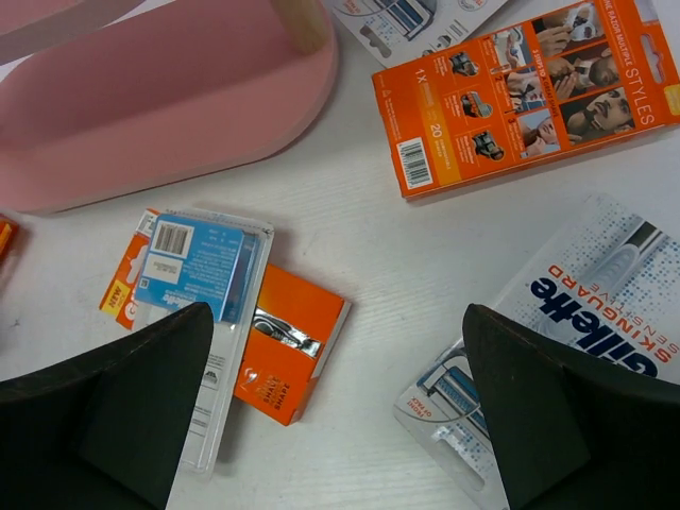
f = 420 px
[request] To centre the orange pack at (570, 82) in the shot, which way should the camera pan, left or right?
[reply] right
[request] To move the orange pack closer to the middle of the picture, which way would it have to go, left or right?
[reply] left
